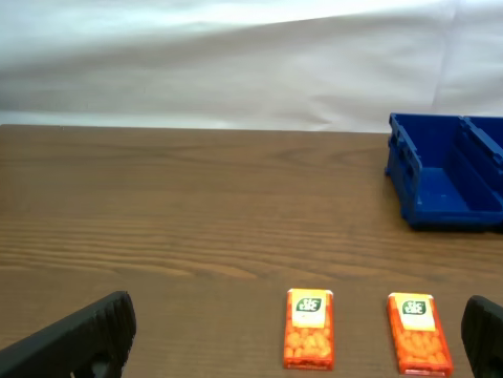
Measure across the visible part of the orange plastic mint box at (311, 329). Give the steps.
Actual span ≈ 3.7 cm
Endpoints: (285, 329), (332, 329)
Span in pixels = 332 − 285 = 47 px
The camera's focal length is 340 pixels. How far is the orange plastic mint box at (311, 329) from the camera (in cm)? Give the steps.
Depth = focal length × actual span / span in pixels = 340 × 3.7 / 47 = 26.8 cm
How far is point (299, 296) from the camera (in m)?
0.288
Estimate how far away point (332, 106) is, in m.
0.569
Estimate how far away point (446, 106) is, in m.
0.560
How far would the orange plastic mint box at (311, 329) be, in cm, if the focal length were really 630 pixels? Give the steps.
Depth = focal length × actual span / span in pixels = 630 × 3.7 / 47 = 49.6 cm
